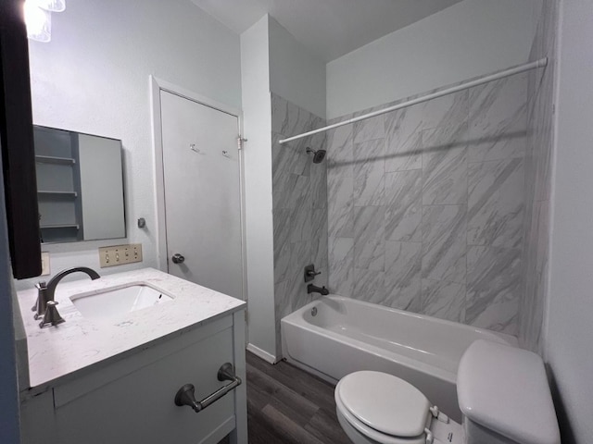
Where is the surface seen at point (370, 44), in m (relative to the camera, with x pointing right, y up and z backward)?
(0.66, 1.59, -2.06)

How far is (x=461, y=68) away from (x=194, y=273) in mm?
2465

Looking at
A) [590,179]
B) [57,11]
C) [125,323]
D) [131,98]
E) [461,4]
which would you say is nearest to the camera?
[590,179]

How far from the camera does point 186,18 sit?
1602 millimetres

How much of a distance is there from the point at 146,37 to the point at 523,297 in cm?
281

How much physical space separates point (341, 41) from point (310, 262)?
2011mm

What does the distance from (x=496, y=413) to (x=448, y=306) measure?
53.9 inches

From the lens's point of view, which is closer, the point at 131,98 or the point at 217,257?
the point at 131,98

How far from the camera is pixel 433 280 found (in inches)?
72.0

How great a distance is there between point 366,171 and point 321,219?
2.06 feet

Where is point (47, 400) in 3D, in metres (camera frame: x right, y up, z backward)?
(-0.54, -0.39, -0.50)

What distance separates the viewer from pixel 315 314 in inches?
83.7

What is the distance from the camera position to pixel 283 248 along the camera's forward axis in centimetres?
191

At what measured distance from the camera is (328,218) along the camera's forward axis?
94.4 inches

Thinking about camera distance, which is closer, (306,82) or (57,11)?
(57,11)

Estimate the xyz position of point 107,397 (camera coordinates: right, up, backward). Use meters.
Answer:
(-0.49, -0.45, -0.59)

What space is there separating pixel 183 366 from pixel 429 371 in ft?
4.11

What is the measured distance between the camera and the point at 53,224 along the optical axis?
1.12m

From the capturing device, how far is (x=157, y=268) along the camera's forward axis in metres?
1.49

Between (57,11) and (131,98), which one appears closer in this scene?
(57,11)

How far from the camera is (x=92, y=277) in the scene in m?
0.92

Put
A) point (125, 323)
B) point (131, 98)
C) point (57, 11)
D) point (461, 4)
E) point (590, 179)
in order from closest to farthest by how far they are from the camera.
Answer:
point (590, 179) < point (125, 323) < point (57, 11) < point (131, 98) < point (461, 4)

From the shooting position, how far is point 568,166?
67 cm
